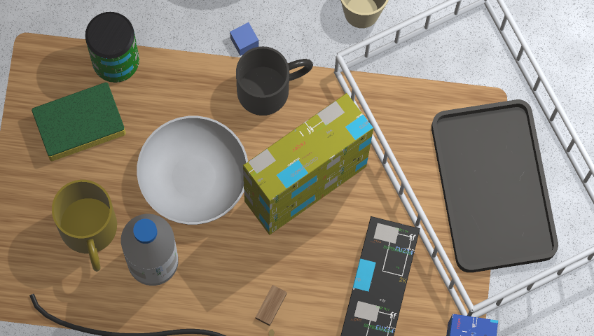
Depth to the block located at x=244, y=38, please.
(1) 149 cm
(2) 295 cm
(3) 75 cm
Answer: 2
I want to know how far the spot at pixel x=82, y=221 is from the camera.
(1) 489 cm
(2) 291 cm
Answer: 2
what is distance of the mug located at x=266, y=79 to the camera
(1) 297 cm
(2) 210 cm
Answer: 1
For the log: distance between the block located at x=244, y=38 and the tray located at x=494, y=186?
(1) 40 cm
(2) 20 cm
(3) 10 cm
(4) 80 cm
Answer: 1
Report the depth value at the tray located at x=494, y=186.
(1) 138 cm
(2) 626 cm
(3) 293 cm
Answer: 3
